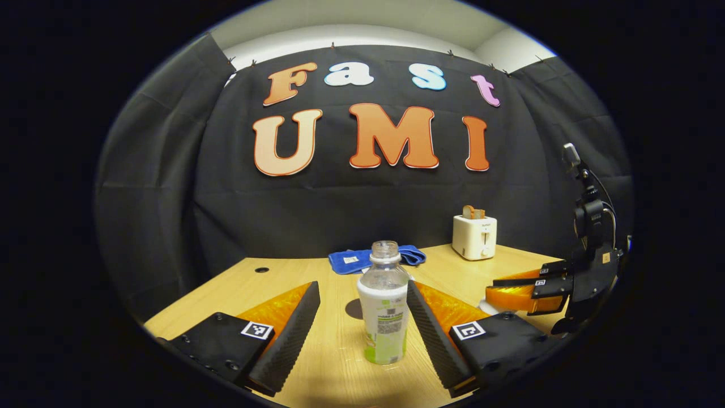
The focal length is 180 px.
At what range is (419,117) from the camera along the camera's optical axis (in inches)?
24.21

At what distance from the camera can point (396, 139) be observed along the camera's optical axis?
0.617 meters

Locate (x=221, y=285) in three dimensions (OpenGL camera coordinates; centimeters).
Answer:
(-40.6, -26.0, -35.9)

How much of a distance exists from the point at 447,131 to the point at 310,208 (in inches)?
25.36

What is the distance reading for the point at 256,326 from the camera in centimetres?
6.2

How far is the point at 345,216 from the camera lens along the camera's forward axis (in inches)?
25.58

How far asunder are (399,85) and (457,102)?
0.937 feet

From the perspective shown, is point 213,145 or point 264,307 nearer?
point 264,307

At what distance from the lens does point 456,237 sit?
62.8cm

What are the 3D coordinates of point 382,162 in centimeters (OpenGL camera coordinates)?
(7.3, 17.9, -62.5)

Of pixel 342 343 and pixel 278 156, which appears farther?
pixel 278 156

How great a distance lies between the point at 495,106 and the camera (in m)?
0.632

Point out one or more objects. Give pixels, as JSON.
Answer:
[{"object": "wooden table", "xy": [334, 373]}, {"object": "clear water bottle", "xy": [384, 309]}]

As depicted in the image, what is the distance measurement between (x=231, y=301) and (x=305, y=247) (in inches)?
15.14

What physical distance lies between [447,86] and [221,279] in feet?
4.202

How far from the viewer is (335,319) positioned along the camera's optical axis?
290 millimetres

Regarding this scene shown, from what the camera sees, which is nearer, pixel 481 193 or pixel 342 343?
pixel 342 343

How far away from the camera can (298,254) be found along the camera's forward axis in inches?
26.10
